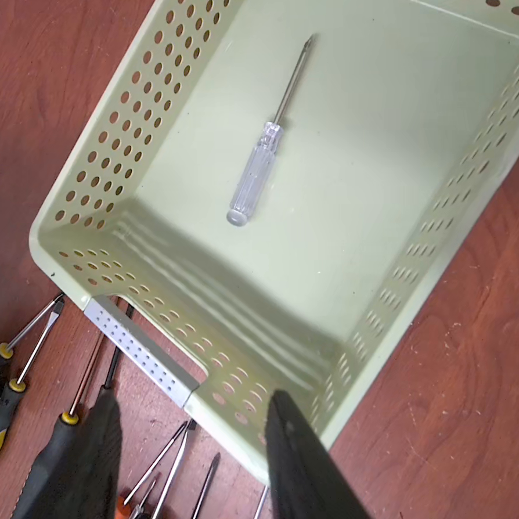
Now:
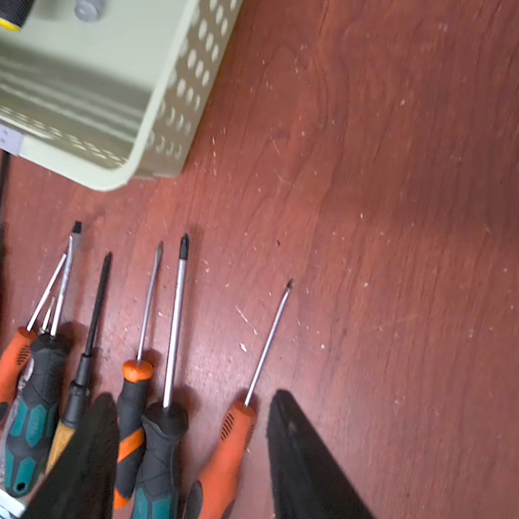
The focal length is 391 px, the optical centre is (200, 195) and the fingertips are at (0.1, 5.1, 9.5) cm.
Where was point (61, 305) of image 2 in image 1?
[165, 492]
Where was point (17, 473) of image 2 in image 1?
out of view
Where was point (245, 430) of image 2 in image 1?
out of view
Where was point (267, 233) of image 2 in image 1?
[390, 500]
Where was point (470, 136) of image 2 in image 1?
out of view
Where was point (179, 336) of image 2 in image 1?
out of view
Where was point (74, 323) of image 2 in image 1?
[170, 510]
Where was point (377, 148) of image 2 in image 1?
out of view
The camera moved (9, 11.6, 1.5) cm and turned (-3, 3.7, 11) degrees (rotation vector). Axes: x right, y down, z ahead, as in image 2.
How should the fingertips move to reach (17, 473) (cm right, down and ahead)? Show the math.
Match in image 1: out of view, so can't triangulate
Estimated depth ≈ 26.1 cm
Right of the camera ≈ -12.3 cm
Down from the camera ≈ 17.3 cm
From the fingertips = (right, down, depth) - fingertips = (-12.3, 17.3, 26.1) - (0.1, 5.1, 9.5) = (-12.4, 12.2, 16.6) cm
Between the fingers? no
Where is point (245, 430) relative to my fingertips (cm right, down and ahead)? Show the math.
Match in image 1: out of view, so can't triangulate
Estimated depth ≈ 22.9 cm
Right of the camera ≈ 2.6 cm
Down from the camera ≈ 12.8 cm
From the fingertips = (right, down, depth) - fingertips = (2.6, 12.8, 22.9) - (0.1, 5.1, 9.5) = (2.5, 7.7, 13.4) cm
Between the fingers? no
